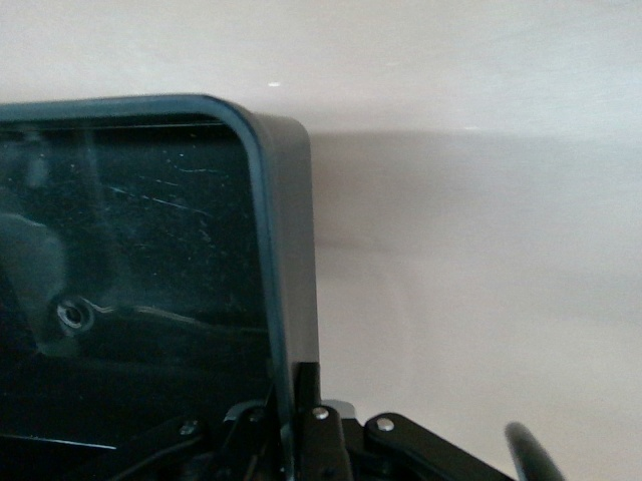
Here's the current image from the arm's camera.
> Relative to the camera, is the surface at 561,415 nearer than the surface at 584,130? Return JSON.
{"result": false}
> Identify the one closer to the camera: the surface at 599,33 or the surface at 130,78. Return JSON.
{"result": "surface at 599,33"}
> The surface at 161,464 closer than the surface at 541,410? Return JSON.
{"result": true}
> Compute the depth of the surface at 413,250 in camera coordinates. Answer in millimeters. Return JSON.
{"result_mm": 288}
